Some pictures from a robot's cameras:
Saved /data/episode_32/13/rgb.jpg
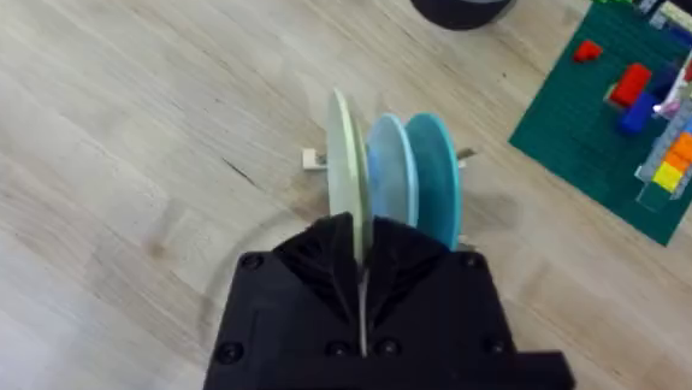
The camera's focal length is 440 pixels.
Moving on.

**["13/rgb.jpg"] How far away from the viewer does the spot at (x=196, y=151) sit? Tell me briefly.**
The spot at (x=196, y=151) sits about 13.4 inches away.

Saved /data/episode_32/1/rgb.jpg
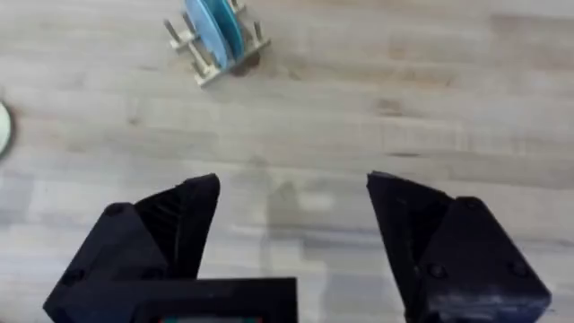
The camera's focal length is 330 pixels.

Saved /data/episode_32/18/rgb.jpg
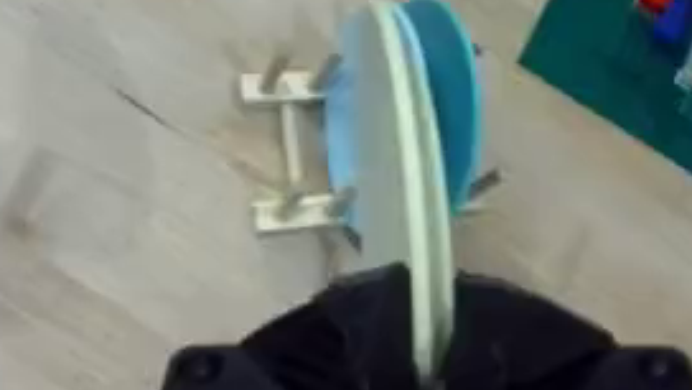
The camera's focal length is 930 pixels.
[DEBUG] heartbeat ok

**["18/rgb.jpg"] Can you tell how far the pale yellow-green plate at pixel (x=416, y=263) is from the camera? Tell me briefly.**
About 7.2 inches from the camera.

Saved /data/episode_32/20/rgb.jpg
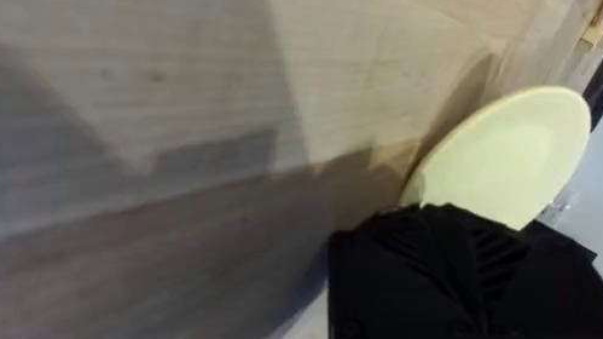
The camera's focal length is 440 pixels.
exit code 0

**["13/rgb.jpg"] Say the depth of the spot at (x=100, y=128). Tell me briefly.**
13.2 inches.

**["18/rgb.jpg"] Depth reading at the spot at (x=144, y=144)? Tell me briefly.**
Roughly 19.1 inches.

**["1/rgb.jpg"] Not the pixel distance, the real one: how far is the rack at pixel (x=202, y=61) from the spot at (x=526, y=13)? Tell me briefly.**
Straight line: 20.3 inches.

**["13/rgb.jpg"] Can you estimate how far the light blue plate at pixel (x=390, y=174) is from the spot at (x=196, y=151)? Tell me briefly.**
~6.5 inches

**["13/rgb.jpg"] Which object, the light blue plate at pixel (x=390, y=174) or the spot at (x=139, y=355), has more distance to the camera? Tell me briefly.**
The spot at (x=139, y=355) is more distant.

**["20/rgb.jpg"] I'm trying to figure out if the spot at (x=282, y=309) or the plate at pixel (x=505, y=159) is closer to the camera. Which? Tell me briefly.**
The spot at (x=282, y=309) is closer.

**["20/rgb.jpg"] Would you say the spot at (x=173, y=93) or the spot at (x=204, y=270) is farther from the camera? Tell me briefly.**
That would be the spot at (x=204, y=270).

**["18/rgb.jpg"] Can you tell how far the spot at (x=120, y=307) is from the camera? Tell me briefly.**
Estimated at 18.3 inches.

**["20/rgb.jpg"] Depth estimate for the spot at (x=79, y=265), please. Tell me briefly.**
Estimated at 2.8 inches.

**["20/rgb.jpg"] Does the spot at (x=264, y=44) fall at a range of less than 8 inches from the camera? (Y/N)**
Y

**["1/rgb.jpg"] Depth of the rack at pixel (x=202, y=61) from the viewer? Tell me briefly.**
19.3 inches.

